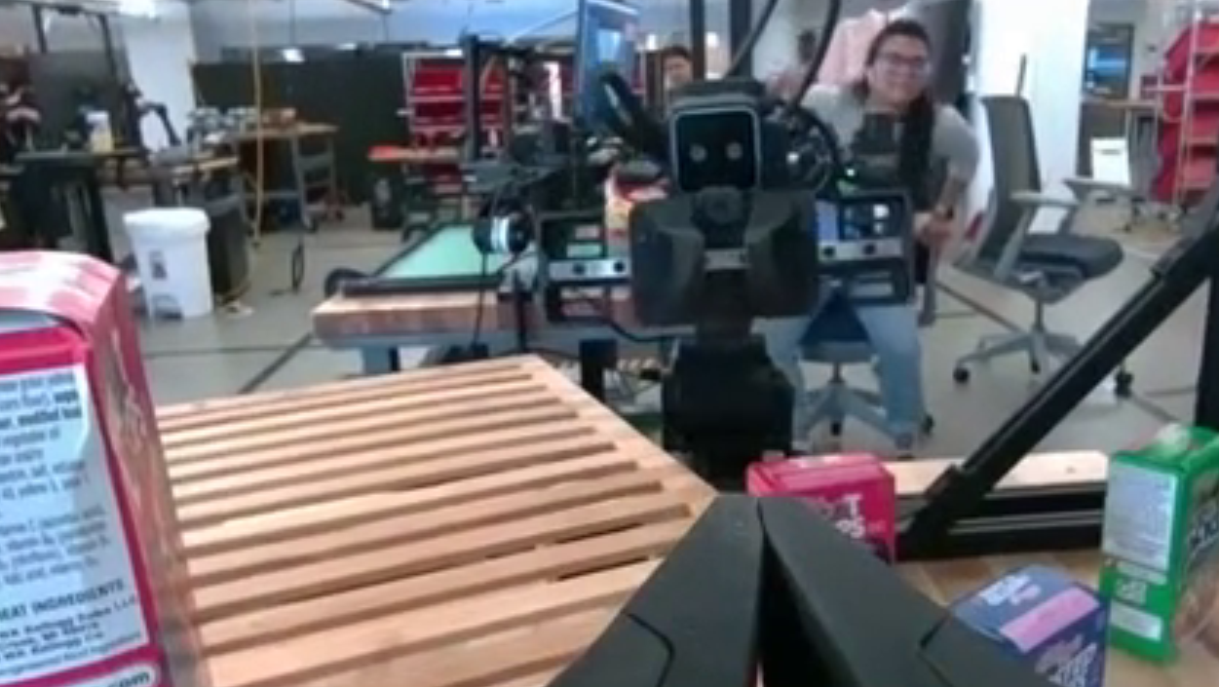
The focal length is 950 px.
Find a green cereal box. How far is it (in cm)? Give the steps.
Location: (1170, 480)
Edges: (1146, 655), (1177, 423)
Size in the image = sqrt((1177 - 1146)**2 + (655 - 423)**2) = 234 px
Physical size ~ 13.5 cm
Distance = focal length * physical size / size in the image = 950 * 13.5 / 234 = 54.8 cm
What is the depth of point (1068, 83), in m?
4.910
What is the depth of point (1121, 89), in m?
5.191
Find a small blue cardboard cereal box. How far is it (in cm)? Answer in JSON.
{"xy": [1039, 615], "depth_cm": 36.5}
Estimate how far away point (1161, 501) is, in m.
0.516
